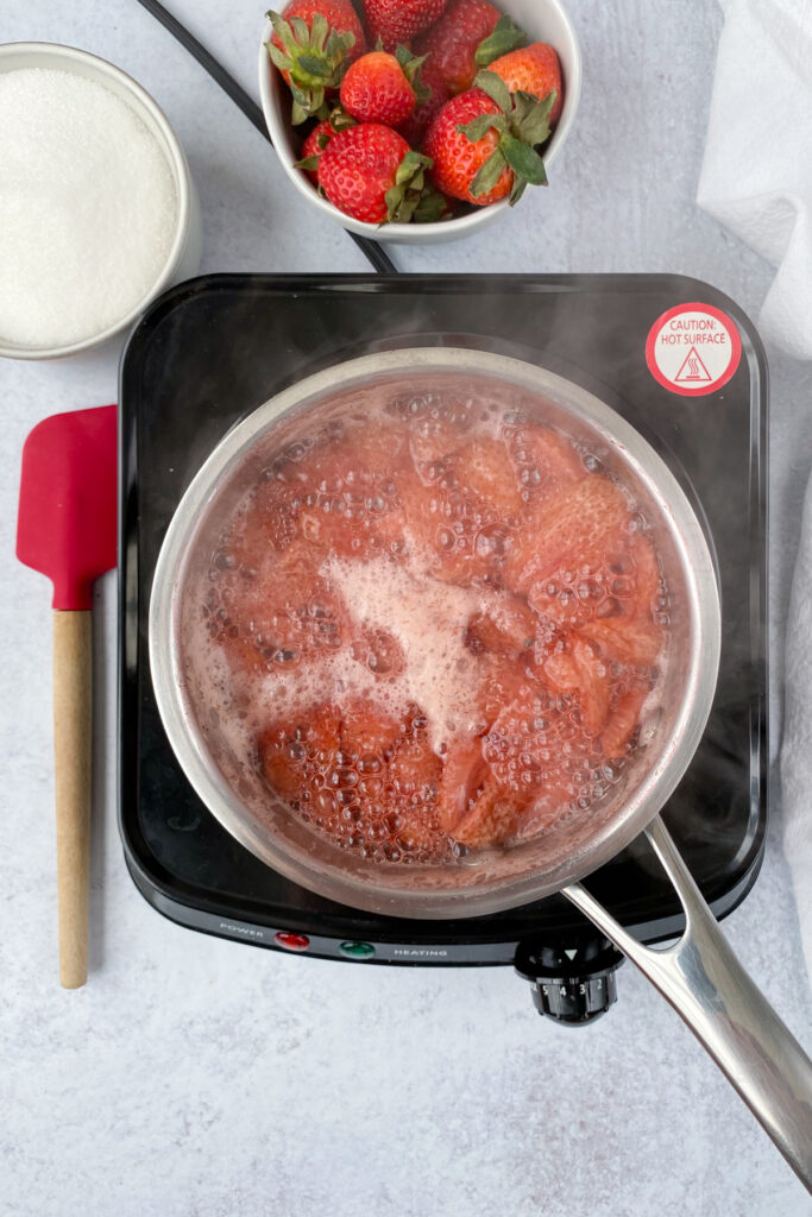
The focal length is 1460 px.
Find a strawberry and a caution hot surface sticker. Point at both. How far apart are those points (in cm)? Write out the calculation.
Strawberry: at (489, 143), depth ≈ 48.8 cm
Caution hot surface sticker: at (693, 350), depth ≈ 49.5 cm
Difference in the image plane ≈ 9.7 cm
Depth difference = 49.5 − 48.8 = 0.7 cm
Total distance = √(difference in the image plane² + depth difference²) = √(9.7² + 0.7²) = 9.7 cm
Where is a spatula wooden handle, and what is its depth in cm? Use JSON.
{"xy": [71, 787], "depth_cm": 55.9}
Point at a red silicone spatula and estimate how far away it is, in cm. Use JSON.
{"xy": [70, 566], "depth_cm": 55.0}
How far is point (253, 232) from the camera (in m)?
0.562
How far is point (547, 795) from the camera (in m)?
0.482
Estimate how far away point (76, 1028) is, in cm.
58.6
